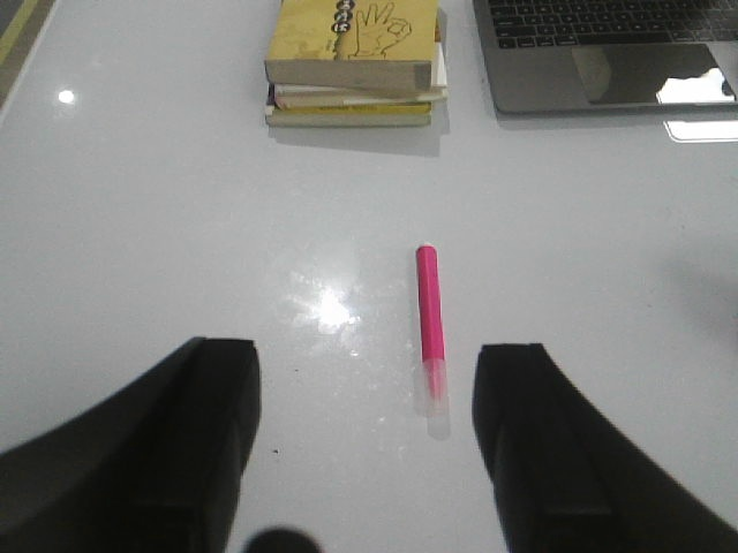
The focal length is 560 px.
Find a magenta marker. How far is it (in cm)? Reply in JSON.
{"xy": [429, 293], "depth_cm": 40.8}
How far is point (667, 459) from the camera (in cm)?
35.3
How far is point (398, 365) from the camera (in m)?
0.392
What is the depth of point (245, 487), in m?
0.347
